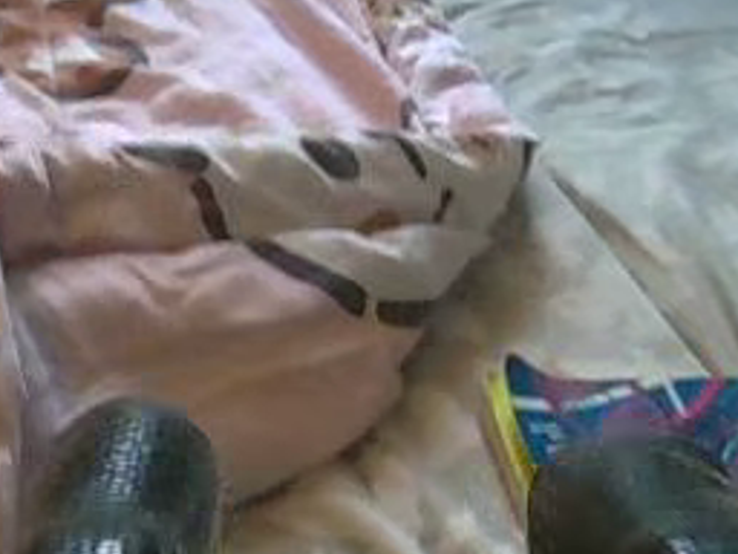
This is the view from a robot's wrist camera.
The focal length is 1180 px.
Q1. What is the depth value of point (113, 105)?
A1. 23.0 in

Q2. Find the distance between point (676, 425) and the camera.
A2. 16.8 in

Q3. Which is closer: point (361, 160), point (10, 269)?
A3. point (10, 269)

